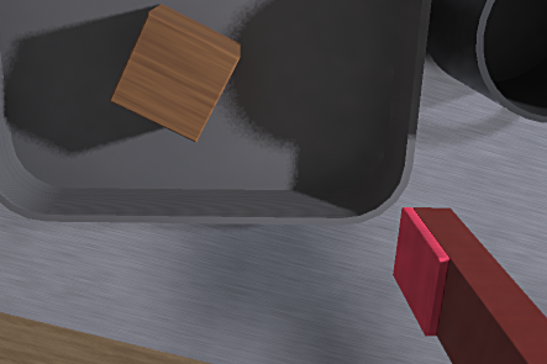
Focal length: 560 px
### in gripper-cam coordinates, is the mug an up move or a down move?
up

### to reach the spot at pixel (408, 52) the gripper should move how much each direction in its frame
right 11.2 centimeters, up 0.9 centimeters, forward 18.4 centimeters

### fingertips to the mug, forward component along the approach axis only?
20.4 centimeters

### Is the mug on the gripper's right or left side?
right

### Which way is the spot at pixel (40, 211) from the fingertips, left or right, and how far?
left 9.1 centimeters

